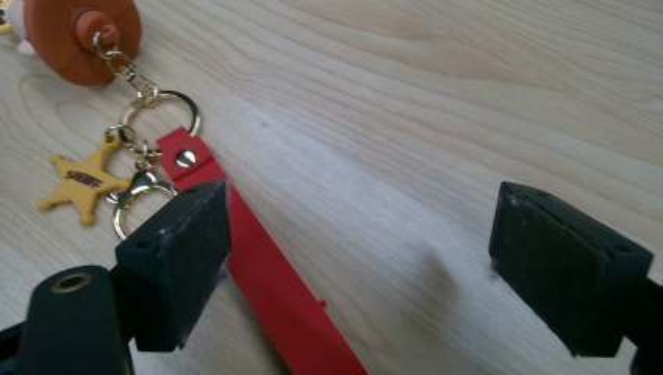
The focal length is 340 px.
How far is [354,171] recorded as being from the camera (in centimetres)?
12.7

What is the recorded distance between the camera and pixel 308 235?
116 mm

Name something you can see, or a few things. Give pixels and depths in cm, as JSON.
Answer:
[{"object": "wooden table", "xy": [438, 102], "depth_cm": 14.3}, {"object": "red strap", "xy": [274, 288], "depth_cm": 10.1}, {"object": "yellow star charm", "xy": [83, 183], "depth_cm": 11.7}]

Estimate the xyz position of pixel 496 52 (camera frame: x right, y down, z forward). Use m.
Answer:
(0.077, -0.063, 0.157)

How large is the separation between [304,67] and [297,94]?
0.048 ft

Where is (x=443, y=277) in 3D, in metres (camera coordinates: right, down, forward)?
(0.037, 0.030, 0.113)

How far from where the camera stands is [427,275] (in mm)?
113

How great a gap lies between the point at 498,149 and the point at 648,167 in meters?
0.062

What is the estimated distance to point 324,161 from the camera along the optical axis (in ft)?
0.420

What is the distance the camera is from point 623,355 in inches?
3.61

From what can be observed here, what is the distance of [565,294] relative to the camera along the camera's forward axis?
0.225 ft

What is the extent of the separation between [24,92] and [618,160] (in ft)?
0.786

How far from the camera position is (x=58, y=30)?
0.371 feet

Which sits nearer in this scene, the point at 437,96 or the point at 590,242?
the point at 590,242

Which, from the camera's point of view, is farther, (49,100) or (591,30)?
(591,30)

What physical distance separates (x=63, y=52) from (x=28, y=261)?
71 millimetres

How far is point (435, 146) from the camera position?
0.439ft

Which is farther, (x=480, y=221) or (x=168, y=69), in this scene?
(x=168, y=69)
